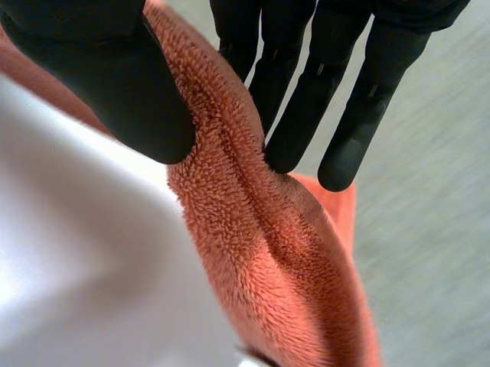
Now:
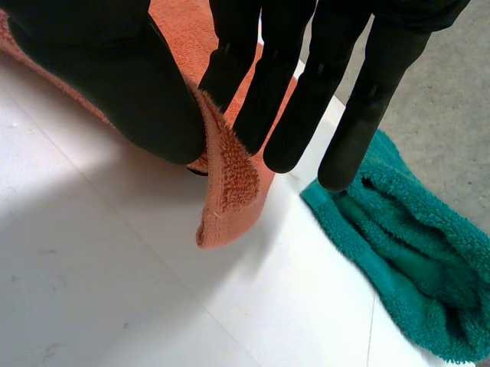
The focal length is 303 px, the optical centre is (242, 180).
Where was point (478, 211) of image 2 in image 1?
out of view
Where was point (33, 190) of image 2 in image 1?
out of view
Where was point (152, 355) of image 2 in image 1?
out of view
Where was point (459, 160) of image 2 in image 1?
out of view
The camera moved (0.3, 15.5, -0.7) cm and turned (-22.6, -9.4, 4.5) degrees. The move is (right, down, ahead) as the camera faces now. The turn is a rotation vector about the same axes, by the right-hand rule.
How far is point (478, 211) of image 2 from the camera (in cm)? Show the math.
Same point in image 1: out of view, so can't triangulate
Estimated depth ~ 57.3 cm
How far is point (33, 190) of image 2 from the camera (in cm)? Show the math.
Same point in image 1: out of view, so can't triangulate
Estimated depth ~ 12.8 cm
